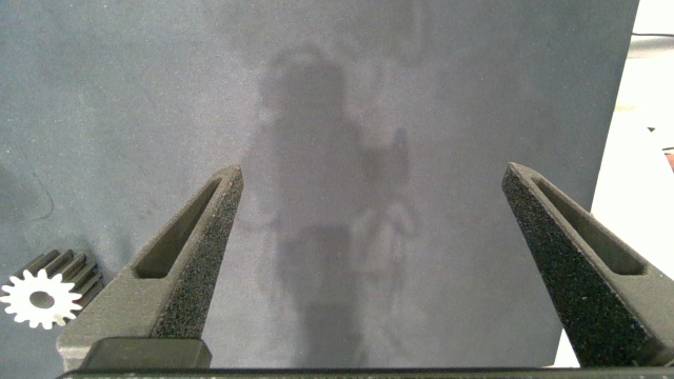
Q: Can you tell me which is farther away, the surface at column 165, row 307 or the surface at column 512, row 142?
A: surface at column 512, row 142
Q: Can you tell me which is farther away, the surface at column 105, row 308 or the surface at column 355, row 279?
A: surface at column 355, row 279
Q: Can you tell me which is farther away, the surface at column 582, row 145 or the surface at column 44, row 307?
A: surface at column 582, row 145
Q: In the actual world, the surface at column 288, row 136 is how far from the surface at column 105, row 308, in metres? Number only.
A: 0.204
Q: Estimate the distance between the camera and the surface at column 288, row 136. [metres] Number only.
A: 0.262
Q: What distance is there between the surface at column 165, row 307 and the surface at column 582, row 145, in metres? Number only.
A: 0.345
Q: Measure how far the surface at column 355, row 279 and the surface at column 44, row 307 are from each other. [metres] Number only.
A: 0.237
